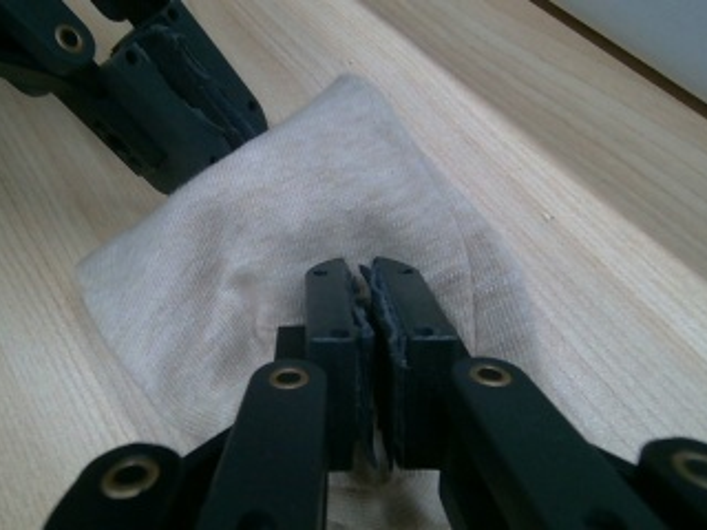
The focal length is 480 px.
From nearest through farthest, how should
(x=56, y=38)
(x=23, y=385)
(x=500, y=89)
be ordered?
(x=56, y=38) < (x=23, y=385) < (x=500, y=89)

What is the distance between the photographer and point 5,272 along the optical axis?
0.13 metres

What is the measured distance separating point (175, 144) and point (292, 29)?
87 millimetres

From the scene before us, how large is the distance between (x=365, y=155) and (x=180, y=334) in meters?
0.05

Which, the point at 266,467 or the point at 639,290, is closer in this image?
the point at 266,467

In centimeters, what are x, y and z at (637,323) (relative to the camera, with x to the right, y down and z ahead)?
(7.0, 1.5, 12.4)

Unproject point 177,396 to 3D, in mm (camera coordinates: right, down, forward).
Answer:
(-32, 24, 86)

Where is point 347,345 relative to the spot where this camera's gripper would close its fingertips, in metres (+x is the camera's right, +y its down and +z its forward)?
(-0.001, 0.005, -0.045)

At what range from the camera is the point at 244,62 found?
160 millimetres

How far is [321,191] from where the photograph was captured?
0.09 meters

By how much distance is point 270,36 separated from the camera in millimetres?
166

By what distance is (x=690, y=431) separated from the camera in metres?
0.11

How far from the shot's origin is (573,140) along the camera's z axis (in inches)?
5.78

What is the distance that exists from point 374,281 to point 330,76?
9.8 centimetres

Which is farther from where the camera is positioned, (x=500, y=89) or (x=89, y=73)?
(x=500, y=89)

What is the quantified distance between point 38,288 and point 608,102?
0.579 ft

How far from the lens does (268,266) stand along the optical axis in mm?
89

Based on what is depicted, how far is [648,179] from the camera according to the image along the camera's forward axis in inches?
5.56

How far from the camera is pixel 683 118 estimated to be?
0.15 metres

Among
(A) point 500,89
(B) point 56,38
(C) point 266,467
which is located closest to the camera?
(C) point 266,467

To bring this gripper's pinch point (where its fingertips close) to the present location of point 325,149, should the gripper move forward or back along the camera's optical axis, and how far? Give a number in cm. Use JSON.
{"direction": "back", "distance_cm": 1.9}

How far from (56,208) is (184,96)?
59mm

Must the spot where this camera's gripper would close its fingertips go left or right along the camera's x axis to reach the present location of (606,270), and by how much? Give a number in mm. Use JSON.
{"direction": "right", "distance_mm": 65}

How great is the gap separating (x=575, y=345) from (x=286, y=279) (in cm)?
7.6

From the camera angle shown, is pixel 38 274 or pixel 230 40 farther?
pixel 230 40

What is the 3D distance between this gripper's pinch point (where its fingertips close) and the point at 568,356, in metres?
0.05

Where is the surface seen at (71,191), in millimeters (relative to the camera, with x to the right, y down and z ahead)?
(-86, -22, 139)
